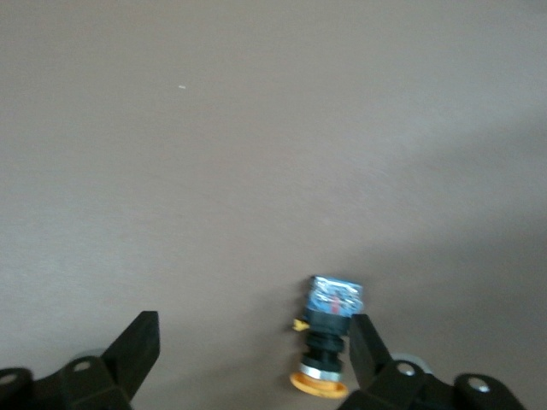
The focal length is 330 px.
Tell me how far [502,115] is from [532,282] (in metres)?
0.143

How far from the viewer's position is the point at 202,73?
0.916 feet

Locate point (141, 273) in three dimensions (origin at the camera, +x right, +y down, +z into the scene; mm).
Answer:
(-103, 50, 252)

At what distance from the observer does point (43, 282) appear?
0.247m

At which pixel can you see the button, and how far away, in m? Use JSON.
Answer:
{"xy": [329, 336], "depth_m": 0.225}

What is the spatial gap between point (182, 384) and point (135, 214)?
0.132 m

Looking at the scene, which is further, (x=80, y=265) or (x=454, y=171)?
(x=454, y=171)

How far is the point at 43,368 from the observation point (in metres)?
0.238

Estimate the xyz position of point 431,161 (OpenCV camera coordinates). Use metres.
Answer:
(0.131, -0.040, 0.278)

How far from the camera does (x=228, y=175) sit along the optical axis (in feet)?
0.876

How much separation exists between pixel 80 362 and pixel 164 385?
0.524ft

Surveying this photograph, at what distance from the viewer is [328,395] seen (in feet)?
0.694

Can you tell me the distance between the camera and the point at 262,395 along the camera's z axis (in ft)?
0.799

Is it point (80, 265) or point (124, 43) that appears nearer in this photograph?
point (80, 265)

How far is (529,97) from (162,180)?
326 millimetres

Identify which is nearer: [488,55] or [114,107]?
[114,107]

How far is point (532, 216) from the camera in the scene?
0.904 ft

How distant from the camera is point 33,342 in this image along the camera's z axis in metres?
0.241
